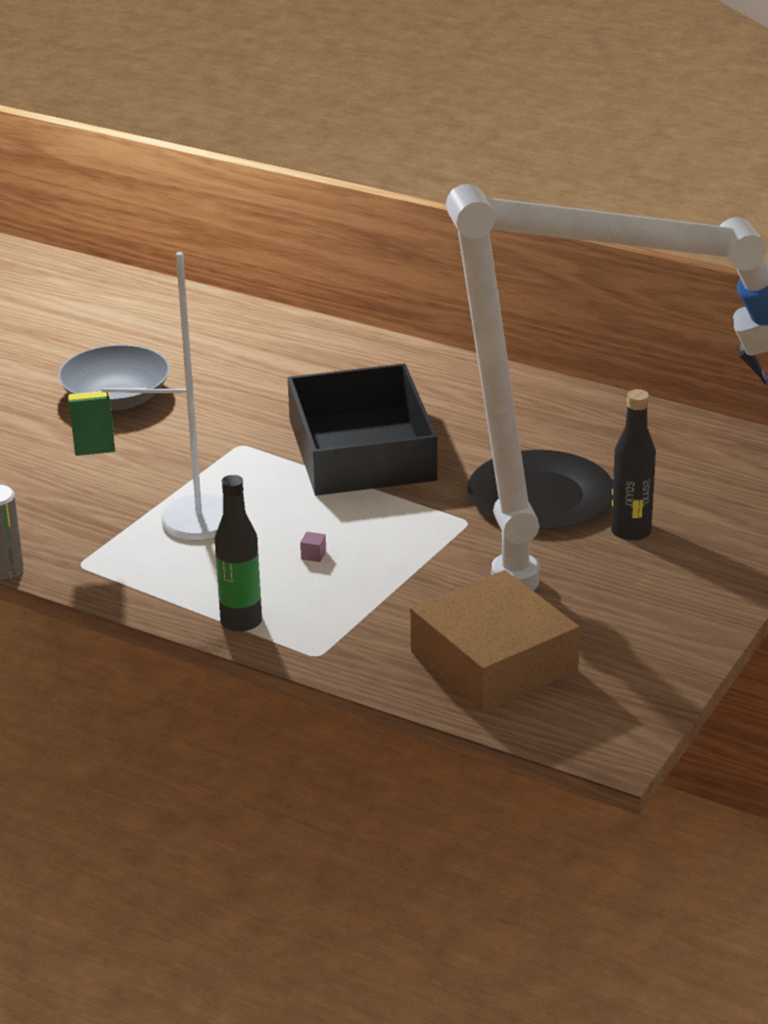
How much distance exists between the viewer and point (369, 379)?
360.9 centimetres

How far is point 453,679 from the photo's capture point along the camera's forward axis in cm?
301.3

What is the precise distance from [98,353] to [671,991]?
1408 millimetres

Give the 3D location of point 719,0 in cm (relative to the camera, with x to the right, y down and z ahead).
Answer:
(111.1, -169.4, 743.6)

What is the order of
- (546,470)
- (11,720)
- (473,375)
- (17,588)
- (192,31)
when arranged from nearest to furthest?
1. (17,588)
2. (546,470)
3. (473,375)
4. (11,720)
5. (192,31)

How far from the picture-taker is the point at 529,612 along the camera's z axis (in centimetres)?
303.7

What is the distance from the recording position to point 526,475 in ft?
11.36

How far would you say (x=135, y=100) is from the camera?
681.3cm

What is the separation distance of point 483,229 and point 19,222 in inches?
61.07

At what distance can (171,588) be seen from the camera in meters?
3.23

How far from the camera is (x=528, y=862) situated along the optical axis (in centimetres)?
390.5

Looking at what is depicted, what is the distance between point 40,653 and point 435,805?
90.9 cm

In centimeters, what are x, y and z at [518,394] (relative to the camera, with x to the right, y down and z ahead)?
(22.1, -19.3, 368.1)

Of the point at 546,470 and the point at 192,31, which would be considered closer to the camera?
the point at 546,470

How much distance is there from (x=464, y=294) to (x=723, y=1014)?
4.096 ft

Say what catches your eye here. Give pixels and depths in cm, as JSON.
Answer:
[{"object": "bottle", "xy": [237, 561], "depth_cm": 307.4}, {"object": "cube", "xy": [313, 546], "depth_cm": 326.7}]

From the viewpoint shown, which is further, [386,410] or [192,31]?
[192,31]

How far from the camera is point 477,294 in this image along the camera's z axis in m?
2.94
